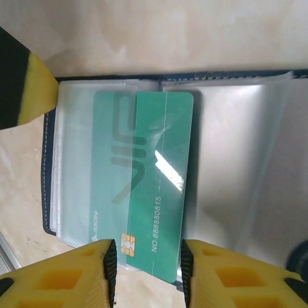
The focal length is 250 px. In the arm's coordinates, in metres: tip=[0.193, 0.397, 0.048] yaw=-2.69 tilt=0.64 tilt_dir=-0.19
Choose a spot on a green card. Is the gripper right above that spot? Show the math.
Green card: pixel (146, 192)
Going straight down, the gripper lands at: (176, 230)
Offset right in the image ≈ -0.015 m
Offset up in the image ≈ 0.016 m
Image right, in the arm's axes = (cos(yaw), sin(yaw)) = (cos(-2.69), sin(-2.69)) = (-0.900, -0.436)
Image up, in the arm's axes = (-sin(yaw), cos(yaw)) = (0.436, -0.900)
Move = offset right × image right + offset up × image up = -0.015 × (-0.900, -0.436) + 0.016 × (0.436, -0.900) = (0.020, -0.008) m
New position = tip + move = (0.193, 0.397) + (0.020, -0.008) = (0.213, 0.389) m
Length of the move = √(0.020² + (-0.008)²) = 0.022 m
Lined up (within 0.02 m)? 0.022 ≥ 0.02, so no
